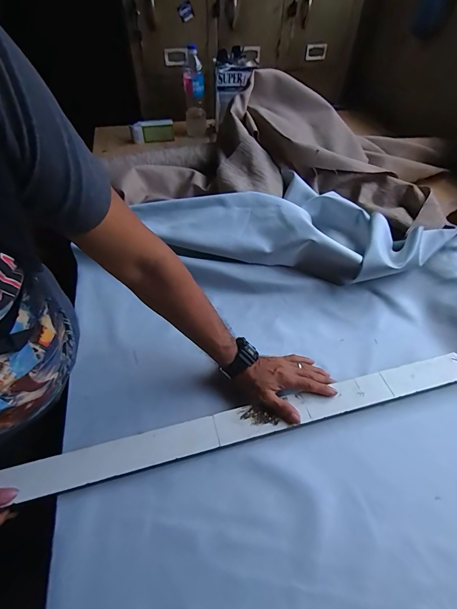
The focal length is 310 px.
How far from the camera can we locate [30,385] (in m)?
0.382

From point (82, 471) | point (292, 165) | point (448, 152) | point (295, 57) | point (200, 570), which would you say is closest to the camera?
point (200, 570)

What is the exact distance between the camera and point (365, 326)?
64.5 centimetres

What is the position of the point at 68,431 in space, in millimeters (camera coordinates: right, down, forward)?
(-257, 203, 492)

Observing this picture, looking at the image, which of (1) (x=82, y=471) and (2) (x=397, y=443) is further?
(2) (x=397, y=443)

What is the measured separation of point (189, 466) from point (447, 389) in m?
0.467

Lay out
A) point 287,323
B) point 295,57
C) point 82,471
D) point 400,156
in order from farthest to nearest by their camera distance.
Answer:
point 295,57 > point 400,156 > point 287,323 > point 82,471

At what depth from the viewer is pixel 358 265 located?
64.2 centimetres

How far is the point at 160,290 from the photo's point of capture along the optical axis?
16.80 inches

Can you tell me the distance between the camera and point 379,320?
655mm

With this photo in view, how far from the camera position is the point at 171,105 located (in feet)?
4.179

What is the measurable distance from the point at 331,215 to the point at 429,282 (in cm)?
27.3

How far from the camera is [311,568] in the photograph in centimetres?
39.4

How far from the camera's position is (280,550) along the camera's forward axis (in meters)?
0.407

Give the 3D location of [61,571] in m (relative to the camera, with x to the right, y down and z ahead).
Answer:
(-0.210, 0.337, 0.387)

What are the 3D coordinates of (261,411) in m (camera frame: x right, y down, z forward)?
(0.054, 0.176, 0.504)

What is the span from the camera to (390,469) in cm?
47.6

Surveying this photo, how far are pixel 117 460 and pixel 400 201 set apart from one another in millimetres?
866

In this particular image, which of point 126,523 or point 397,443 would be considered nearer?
point 126,523

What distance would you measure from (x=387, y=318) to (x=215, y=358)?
1.300ft

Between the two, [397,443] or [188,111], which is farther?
[188,111]

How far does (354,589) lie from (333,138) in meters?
1.086

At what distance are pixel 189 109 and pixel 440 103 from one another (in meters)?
0.971
